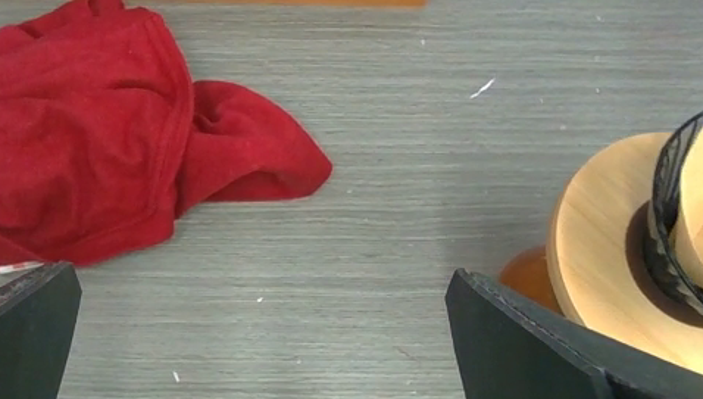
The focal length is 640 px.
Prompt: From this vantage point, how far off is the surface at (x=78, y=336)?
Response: That's 0.377 meters.

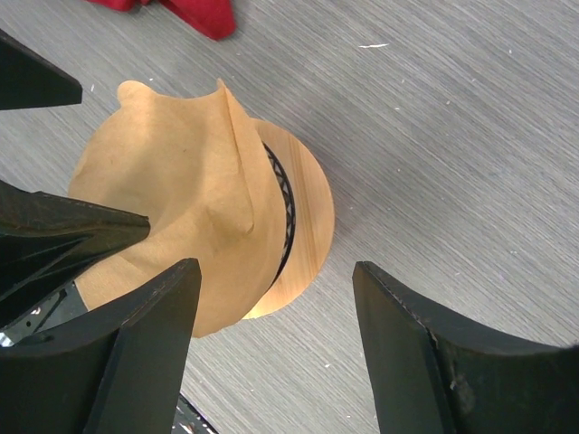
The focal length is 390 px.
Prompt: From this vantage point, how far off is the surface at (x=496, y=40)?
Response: That's 0.332 meters.

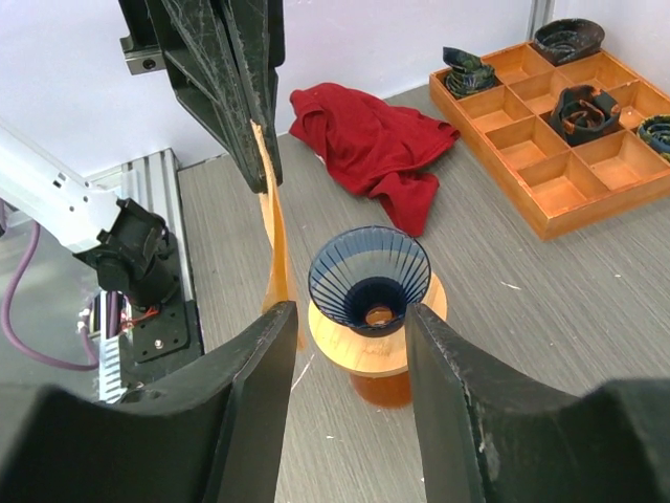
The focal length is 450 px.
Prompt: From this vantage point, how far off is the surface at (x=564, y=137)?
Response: That's 0.593 meters.

